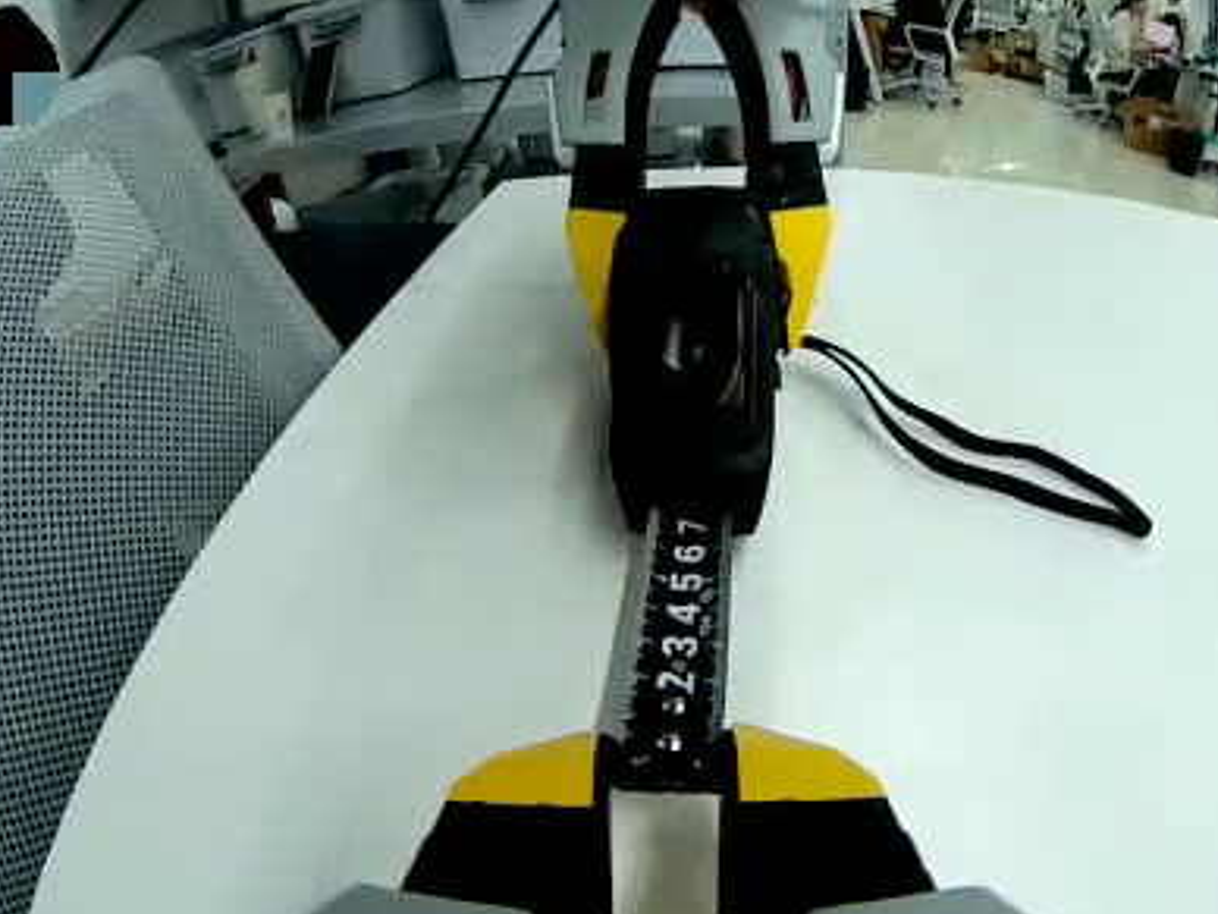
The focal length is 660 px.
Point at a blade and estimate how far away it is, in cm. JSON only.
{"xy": [667, 673], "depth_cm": 13.6}
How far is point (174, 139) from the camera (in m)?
0.221
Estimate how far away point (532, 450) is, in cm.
23.2
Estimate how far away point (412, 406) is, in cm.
25.6
